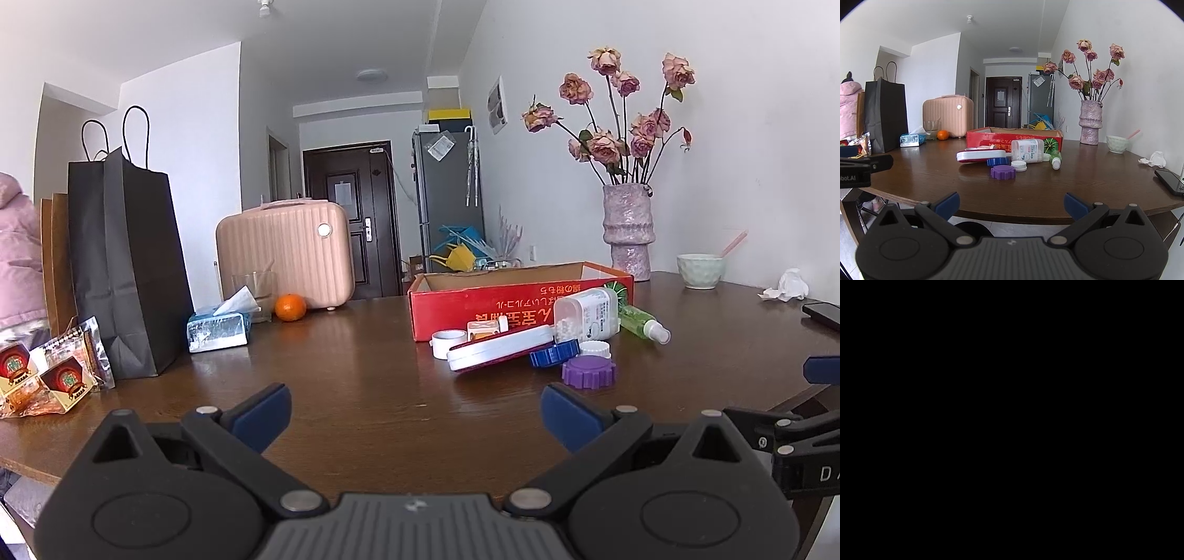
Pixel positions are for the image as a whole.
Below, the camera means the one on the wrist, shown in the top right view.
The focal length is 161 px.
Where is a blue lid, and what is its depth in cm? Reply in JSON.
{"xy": [997, 162], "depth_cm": 37.9}
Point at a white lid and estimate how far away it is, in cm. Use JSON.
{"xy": [1018, 166], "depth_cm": 37.8}
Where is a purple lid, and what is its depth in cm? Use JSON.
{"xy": [1002, 172], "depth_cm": 32.7}
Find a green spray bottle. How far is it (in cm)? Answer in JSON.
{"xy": [1054, 159], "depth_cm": 39.4}
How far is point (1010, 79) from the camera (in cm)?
473.3
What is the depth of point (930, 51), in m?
2.61
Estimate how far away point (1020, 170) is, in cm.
37.8
